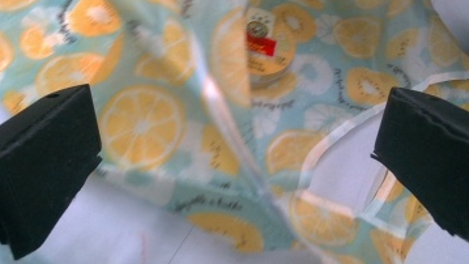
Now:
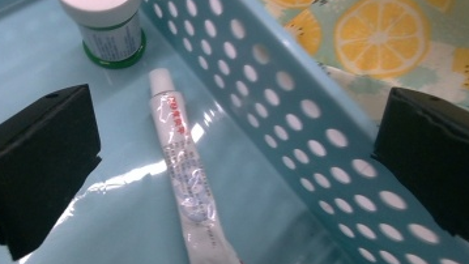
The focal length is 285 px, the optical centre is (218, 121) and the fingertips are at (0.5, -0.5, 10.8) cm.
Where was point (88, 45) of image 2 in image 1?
out of view
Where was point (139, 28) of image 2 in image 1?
out of view
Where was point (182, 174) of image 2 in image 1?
out of view
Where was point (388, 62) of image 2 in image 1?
[153, 149]
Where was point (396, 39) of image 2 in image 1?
[157, 125]
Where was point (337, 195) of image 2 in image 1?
out of view
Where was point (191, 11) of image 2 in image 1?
out of view
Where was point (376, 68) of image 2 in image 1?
[144, 158]
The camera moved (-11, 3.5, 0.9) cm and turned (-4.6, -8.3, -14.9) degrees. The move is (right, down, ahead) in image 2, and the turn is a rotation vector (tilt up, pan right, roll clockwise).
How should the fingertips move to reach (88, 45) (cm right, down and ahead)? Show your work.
In image 1: out of view, so can't triangulate
Estimated depth ≈ 16.5 cm
Right of the camera = (x − centre x) × depth / focal length = (88 − 218) × 16.5 / 285 = -7.5 cm
Down from the camera = (y − centre y) × depth / focal length = (45 − 121) × 16.5 / 285 = -4.4 cm
Offset = (right, down, depth) − fingertips = (-7.5, -4.4, 16.5) − (0.5, -0.5, 10.8) = (-8.0, -3.9, 5.7) cm
Would closing now pinch that exact spot? no
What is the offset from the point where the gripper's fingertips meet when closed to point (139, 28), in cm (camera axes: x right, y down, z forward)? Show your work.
In image 1: out of view, so can't triangulate
Estimated depth ≈ 16.6 cm
Right of the camera = (x − centre x) × depth / focal length = (139 − 218) × 16.6 / 285 = -4.6 cm
Down from the camera = (y − centre y) × depth / focal length = (28 − 121) × 16.6 / 285 = -5.4 cm
Offset = (right, down, depth) − fingertips = (-4.6, -5.4, 16.6) − (0.5, -0.5, 10.8) = (-5.1, -4.9, 5.8) cm
Would closing now pinch that exact spot? no
